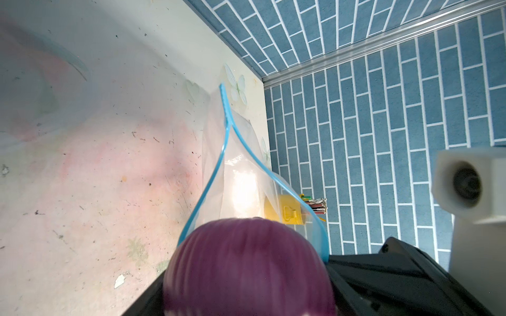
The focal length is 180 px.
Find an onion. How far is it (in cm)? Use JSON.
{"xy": [245, 267], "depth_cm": 6.1}
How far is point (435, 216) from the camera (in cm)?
52.2
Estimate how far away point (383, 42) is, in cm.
53.7
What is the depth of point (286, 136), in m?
0.716
